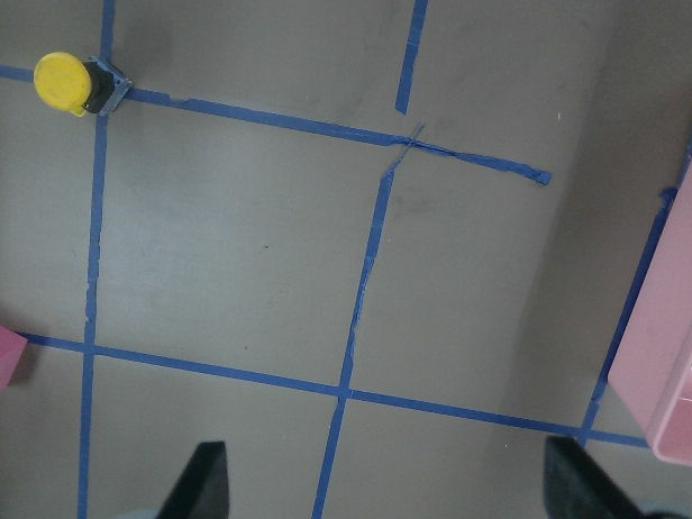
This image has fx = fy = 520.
(1) Which is farther out, the spot at (466, 458) or the spot at (297, 76)? Reply in plain English.
Solution: The spot at (466, 458) is further.
(2) How far back from the lens is the spot at (320, 200)? Reply in plain English.
Solution: I'd estimate 446 mm.
(3) In this photo, does the spot at (160, 149) lie less than 200 mm from the point the shot was taken from? Reply YES or NO.
Solution: NO.
(4) In the actual world, the spot at (88, 231) is how far from the spot at (97, 138)? Reply in plain English.
Solution: Approximately 82 mm.
(5) Let me know the depth of the spot at (311, 121). Reply in plain English.
Solution: The spot at (311, 121) sits about 430 mm away.
